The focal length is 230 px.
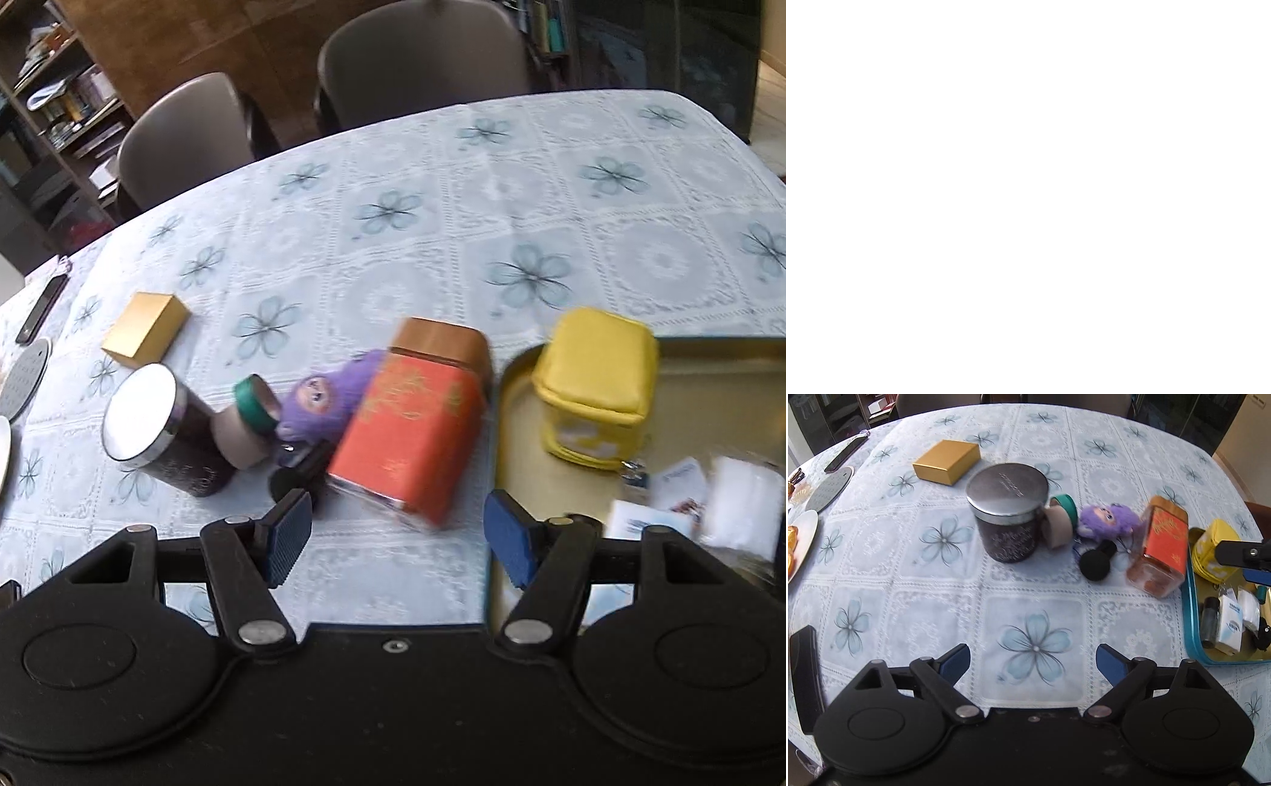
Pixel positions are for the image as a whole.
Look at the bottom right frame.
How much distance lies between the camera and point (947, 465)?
293 millimetres

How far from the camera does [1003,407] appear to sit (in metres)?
0.458

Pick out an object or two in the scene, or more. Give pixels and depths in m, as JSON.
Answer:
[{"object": "dark candle jar", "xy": [1007, 515], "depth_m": 0.186}, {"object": "gold tray", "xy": [1194, 636], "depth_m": 0.221}, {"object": "bench", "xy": [932, 587], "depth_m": 0.255}]

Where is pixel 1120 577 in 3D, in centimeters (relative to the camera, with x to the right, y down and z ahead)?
(10.8, -1.9, 27.3)

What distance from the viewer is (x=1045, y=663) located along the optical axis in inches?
9.10

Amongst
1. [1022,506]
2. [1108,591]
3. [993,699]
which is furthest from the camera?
[1108,591]

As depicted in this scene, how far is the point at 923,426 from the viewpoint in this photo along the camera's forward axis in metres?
0.419

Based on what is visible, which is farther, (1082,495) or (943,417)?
(943,417)

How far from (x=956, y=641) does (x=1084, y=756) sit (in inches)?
8.45

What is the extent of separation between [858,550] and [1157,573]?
0.422 metres

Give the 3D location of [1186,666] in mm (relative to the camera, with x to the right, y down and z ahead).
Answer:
(69, 34, 82)

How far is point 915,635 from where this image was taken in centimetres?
23.2

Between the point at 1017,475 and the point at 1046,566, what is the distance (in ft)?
0.375

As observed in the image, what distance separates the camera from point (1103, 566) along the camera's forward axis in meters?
0.247

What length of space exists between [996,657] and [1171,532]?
0.248m

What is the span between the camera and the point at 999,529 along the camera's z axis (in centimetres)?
20.6

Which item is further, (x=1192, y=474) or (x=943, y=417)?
(x=943, y=417)

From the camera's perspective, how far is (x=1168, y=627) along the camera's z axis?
9.89 inches
